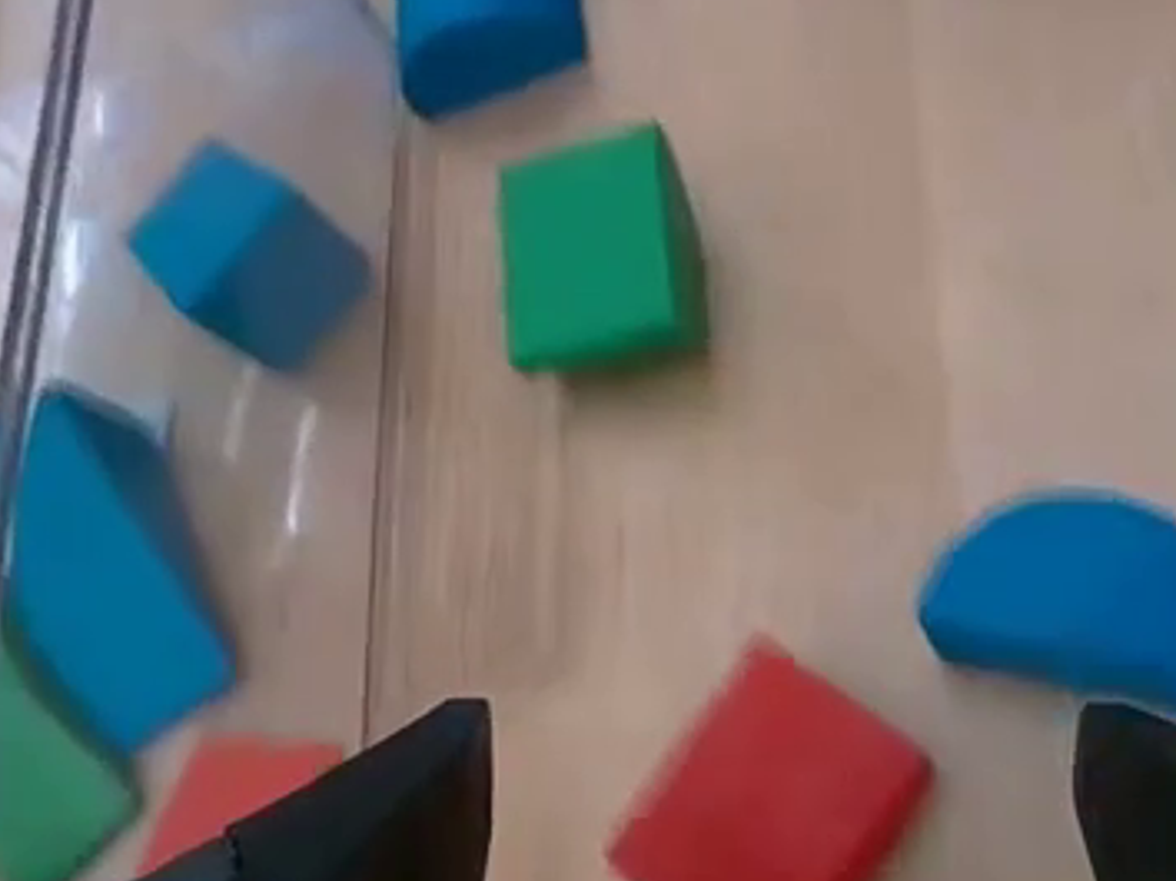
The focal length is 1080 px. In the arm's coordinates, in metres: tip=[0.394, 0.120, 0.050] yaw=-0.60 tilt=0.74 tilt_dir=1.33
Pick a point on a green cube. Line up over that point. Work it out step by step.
Green cube: pixel (596, 254)
Where the gripper would land: (855, 804)
Gap right in the image ≈ -0.037 m
Gap up in the image ≈ 0.090 m
Image right, in the arm's axes = (cos(yaw), sin(yaw)) = (cos(-0.60), sin(-0.60)) = (0.825, -0.565)
Image up, in the arm's axes = (-sin(yaw), cos(yaw)) = (0.565, 0.825)
Move = gap right × image right + gap up × image up = -0.037 × (0.825, -0.565) + 0.090 × (0.565, 0.825) = (0.020, 0.095) m
Target = tip + move = (0.394, 0.120) + (0.020, 0.095) = (0.414, 0.215) m
Length of the move = √(0.020² + 0.095²) = 0.097 m
Lined up before the move (within 0.02 m)? 0.097 ≥ 0.02, so no
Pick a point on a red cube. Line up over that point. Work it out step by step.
Red cube: pixel (762, 809)
Where the gripper would land: (855, 804)
Gap right in the image ≈ -0.012 m
Gap up in the image ≈ 0.000 m
Image right, in the arm's axes = (cos(yaw), sin(yaw)) = (cos(-0.60), sin(-0.60)) = (0.825, -0.565)
Image up, in the arm's axes = (-sin(yaw), cos(yaw)) = (0.565, 0.825)
Move = gap right × image right + gap up × image up = -0.012 × (0.825, -0.565) + 0.000 × (0.565, 0.825) = (-0.010, 0.007) m
Target = tip + move = (0.394, 0.120) + (-0.010, 0.007) = (0.384, 0.127) m
Length of the move = √((-0.010)² + 0.007²) = 0.012 m
Lined up before the move (within 0.02 m)? 0.012 < 0.02, so yes
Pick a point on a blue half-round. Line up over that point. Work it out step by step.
Blue half-round: pixel (1084, 600)
Where the gripper would land: (855, 804)
Gap right in the image ≈ 0.031 m
Gap up in the image ≈ 0.022 m
Image right, in the arm's axes = (cos(yaw), sin(yaw)) = (cos(-0.60), sin(-0.60)) = (0.825, -0.565)
Image up, in the arm's axes = (-sin(yaw), cos(yaw)) = (0.565, 0.825)
Move = gap right × image right + gap up × image up = 0.031 × (0.825, -0.565) + 0.022 × (0.565, 0.825) = (0.038, 0.001) m
Target = tip + move = (0.394, 0.120) + (0.038, 0.001) = (0.432, 0.121) m
Length of the move = √(0.038² + 0.001²) = 0.038 m
Lined up before the move (within 0.02 m)? 0.038 ≥ 0.02, so no
